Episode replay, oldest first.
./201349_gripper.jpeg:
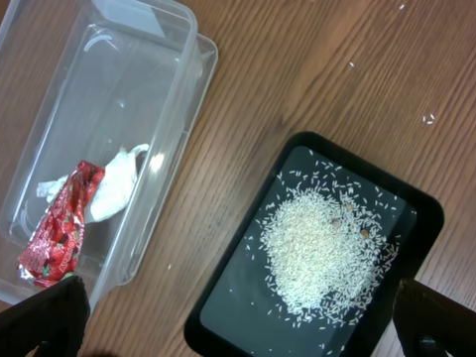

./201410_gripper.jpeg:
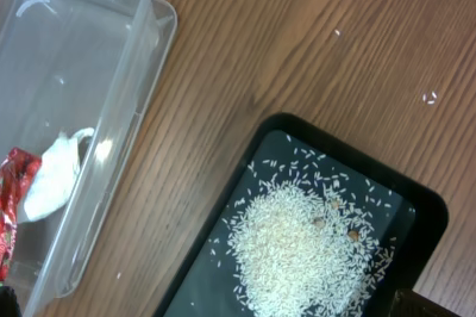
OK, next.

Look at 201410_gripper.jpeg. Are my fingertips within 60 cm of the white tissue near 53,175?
Yes.
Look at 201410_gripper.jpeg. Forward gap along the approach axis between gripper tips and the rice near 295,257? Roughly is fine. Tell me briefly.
Looks like 24 cm.
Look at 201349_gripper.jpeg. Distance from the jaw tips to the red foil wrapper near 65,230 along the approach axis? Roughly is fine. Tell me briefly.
Around 21 cm forward.
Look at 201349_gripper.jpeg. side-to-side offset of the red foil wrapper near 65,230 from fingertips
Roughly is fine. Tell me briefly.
Estimate: 18 cm left.
